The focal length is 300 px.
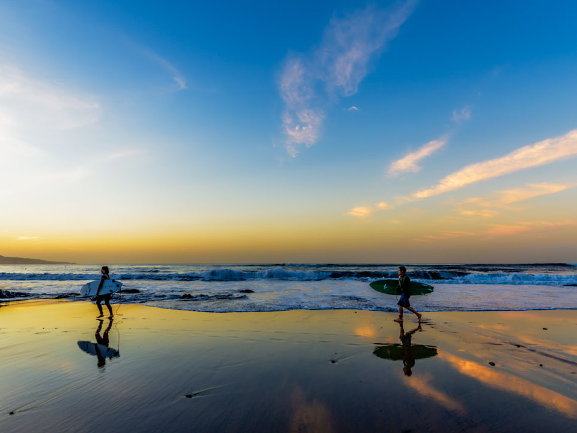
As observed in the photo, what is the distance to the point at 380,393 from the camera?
210 inches

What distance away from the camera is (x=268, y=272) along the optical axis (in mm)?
42022

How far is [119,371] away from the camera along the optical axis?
608 centimetres

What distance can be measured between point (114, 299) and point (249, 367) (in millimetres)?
15577

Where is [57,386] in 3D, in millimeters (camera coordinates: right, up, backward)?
(-4358, -3208, -5259)

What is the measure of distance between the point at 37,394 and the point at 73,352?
2717 mm

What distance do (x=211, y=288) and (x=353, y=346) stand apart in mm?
19173

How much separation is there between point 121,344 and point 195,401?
15.6 feet

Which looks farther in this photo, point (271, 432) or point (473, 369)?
point (473, 369)

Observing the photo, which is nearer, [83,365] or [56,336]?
[83,365]

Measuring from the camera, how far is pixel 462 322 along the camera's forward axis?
40.4 feet

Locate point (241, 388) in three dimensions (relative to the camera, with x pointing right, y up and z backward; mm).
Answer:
(-892, -3167, -5387)

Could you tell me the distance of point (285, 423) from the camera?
13.8 ft

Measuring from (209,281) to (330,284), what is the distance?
14682 millimetres

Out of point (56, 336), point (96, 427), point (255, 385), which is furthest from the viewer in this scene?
point (56, 336)

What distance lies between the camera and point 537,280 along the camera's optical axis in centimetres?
3305

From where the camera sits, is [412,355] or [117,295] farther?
[117,295]

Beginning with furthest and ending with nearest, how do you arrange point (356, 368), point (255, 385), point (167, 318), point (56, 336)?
1. point (167, 318)
2. point (56, 336)
3. point (356, 368)
4. point (255, 385)

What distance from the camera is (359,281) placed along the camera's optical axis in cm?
3184

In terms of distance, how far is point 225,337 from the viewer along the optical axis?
9.13m

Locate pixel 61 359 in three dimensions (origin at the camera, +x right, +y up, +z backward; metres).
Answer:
(-5.48, -3.46, -6.75)

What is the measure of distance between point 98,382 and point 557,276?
4450 cm

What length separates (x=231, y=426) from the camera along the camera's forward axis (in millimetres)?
4062
